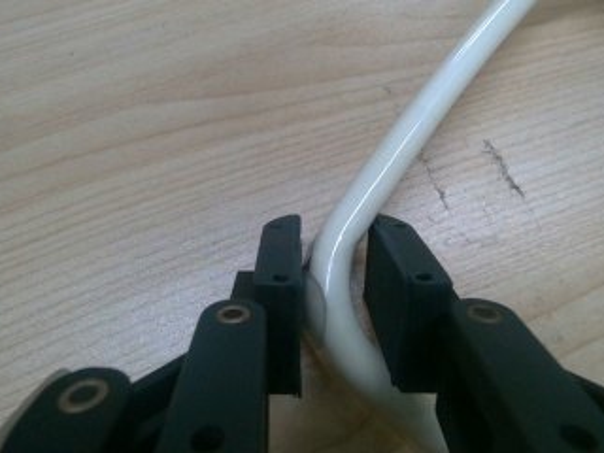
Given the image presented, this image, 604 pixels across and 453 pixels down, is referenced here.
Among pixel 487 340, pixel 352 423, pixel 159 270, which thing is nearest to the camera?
pixel 487 340

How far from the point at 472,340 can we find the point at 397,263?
2.1 centimetres

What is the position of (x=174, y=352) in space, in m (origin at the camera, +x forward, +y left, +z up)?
(0.108, 0.034, -0.033)

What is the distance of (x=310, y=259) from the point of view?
93mm

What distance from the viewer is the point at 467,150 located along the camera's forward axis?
0.13 m

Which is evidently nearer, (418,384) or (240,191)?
(418,384)

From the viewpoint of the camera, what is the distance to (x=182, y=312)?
0.366 ft

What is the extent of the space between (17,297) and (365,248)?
0.10 metres

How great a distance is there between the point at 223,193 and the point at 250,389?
0.252 ft

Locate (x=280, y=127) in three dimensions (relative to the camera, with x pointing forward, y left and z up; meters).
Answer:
(0.129, 0.007, 0.031)

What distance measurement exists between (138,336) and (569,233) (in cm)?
12.3

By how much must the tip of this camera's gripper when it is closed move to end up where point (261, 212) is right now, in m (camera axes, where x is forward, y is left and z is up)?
(0.007, 0.019, 0.012)

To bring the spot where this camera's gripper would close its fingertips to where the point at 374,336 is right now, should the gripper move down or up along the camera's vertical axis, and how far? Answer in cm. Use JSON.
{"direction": "down", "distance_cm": 1.8}

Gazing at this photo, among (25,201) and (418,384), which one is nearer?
(418,384)

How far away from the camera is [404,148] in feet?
0.32

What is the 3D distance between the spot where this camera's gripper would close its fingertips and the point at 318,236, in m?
0.02

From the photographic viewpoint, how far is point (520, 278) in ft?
0.37

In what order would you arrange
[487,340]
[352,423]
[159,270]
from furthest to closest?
1. [159,270]
2. [352,423]
3. [487,340]

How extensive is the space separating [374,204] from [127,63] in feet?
0.33

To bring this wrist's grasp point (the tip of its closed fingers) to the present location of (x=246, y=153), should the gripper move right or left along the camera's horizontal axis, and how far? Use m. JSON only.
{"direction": "left", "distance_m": 0.024}

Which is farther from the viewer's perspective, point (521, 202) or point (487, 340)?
point (521, 202)

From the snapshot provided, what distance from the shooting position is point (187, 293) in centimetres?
11.3

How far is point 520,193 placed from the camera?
12.1cm

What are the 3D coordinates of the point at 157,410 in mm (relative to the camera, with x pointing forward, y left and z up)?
(65, 23, -29)

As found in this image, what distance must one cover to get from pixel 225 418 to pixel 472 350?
0.04m

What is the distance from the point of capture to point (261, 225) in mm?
119

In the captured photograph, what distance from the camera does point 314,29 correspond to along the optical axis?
0.14 meters
